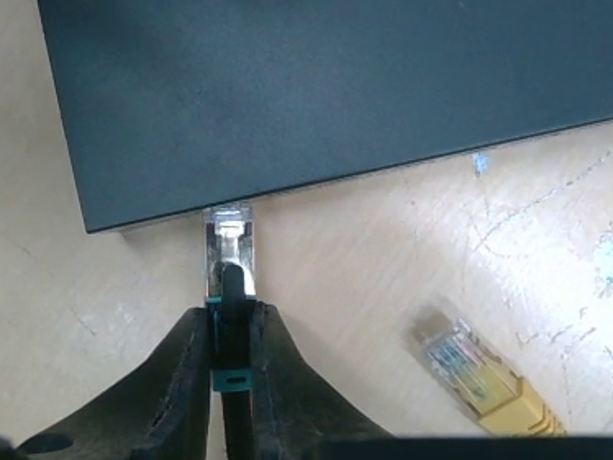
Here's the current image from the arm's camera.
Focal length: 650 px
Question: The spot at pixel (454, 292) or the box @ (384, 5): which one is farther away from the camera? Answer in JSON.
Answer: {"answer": "spot at pixel (454, 292)"}

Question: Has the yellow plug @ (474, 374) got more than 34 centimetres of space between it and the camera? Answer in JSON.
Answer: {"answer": false}

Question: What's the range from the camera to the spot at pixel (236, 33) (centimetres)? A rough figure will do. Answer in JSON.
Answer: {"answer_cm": 13}

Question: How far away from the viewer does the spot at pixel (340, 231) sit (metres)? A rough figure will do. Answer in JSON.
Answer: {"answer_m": 0.16}

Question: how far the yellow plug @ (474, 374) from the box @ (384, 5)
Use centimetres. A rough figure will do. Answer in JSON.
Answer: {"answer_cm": 8}

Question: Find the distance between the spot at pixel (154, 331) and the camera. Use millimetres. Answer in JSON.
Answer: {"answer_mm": 160}

